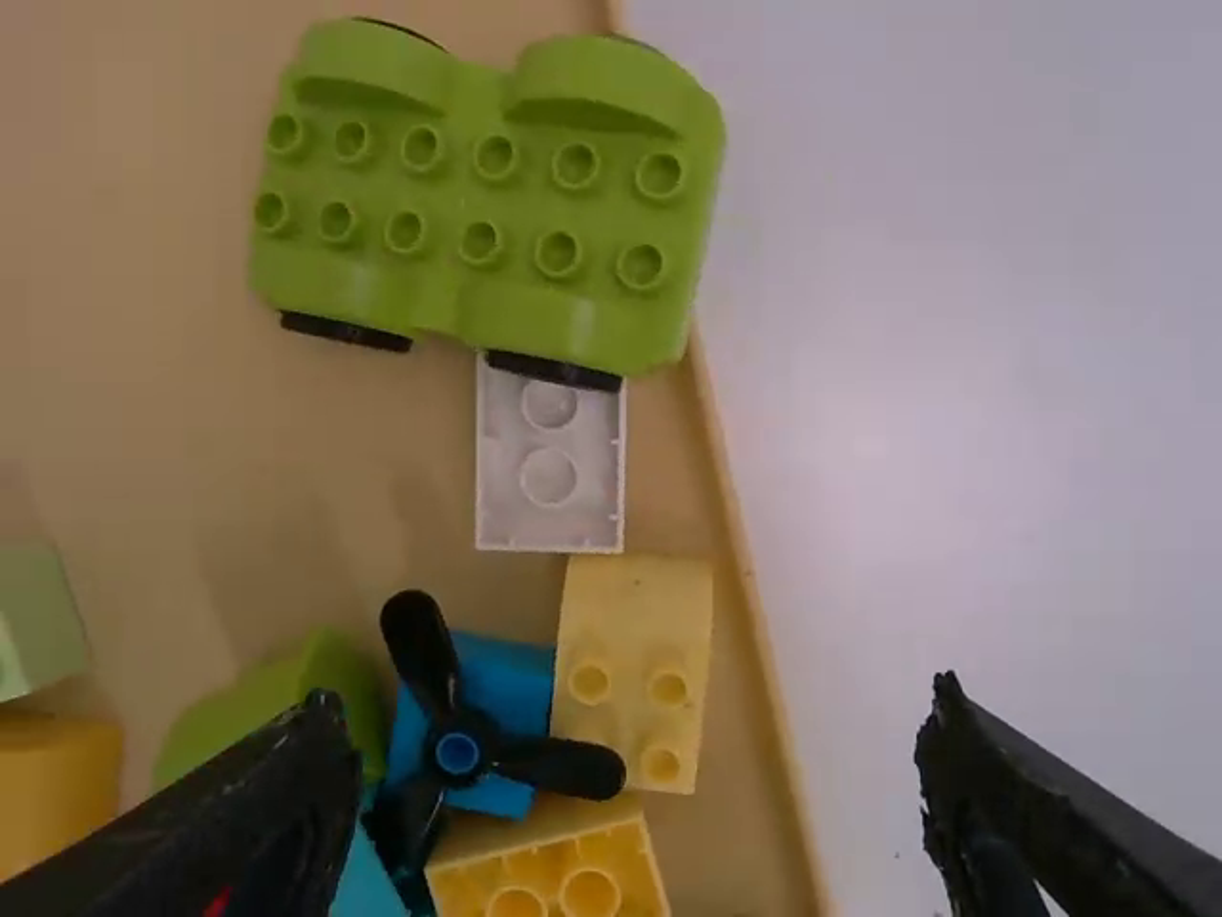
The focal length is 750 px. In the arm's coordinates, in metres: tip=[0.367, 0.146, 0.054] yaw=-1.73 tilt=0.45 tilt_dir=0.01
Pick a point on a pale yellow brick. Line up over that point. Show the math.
Pale yellow brick: at (642, 658)
Where the gripper would land: (654, 624)
Gap right in the image ≈ -0.003 m
Gap up in the image ≈ -0.007 m
Image right, in the arm's axes = (cos(yaw), sin(yaw)) = (cos(-1.73), sin(-1.73)) = (-0.159, -0.987)
Image up, in the arm's axes = (-sin(yaw), cos(yaw)) = (0.987, -0.159)
Move = gap right × image right + gap up × image up = -0.003 × (-0.159, -0.987) + (-0.007) × (0.987, -0.159) = (-0.006, 0.004) m
Goal = tip + move = (0.367, 0.146) + (-0.006, 0.004) = (0.361, 0.150) m
Distance to move = √((-0.006)² + 0.004²) = 0.007 m
Lined up before moving (within 0.02 m)? 0.007 < 0.02, so yes
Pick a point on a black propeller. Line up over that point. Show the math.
Black propeller: at (459, 751)
Where the gripper would land: (654, 624)
Gap right in the image ≈ -0.040 m
Gap up in the image ≈ -0.024 m
Image right, in the arm's axes = (cos(yaw), sin(yaw)) = (cos(-1.73), sin(-1.73)) = (-0.159, -0.987)
Image up, in the arm's axes = (-sin(yaw), cos(yaw)) = (0.987, -0.159)
Move = gap right × image right + gap up × image up = -0.040 × (-0.159, -0.987) + (-0.024) × (0.987, -0.159) = (-0.017, 0.043) m
Goal = tip + move = (0.367, 0.146) + (-0.017, 0.043) = (0.350, 0.189) m
Distance to move = √((-0.017)² + 0.043²) = 0.046 m
Lined up before moving (within 0.02 m)? 0.046 ≥ 0.02, so no
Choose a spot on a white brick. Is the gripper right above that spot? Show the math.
White brick: at (548, 469)
Where the gripper would land: (654, 624)
Gap right in the image ≈ -0.023 m
Gap up in the image ≈ 0.033 m
Image right, in the arm's axes = (cos(yaw), sin(yaw)) = (cos(-1.73), sin(-1.73)) = (-0.159, -0.987)
Image up, in the arm's axes = (-sin(yaw), cos(yaw)) = (0.987, -0.159)
Move = gap right × image right + gap up × image up = -0.023 × (-0.159, -0.987) + 0.033 × (0.987, -0.159) = (0.036, 0.017) m
Goal = tip + move = (0.367, 0.146) + (0.036, 0.017) = (0.403, 0.163) m
Distance to move = √(0.036² + 0.017²) = 0.040 m
Lined up (within 0.02 m)? 0.040 ≥ 0.02, so no
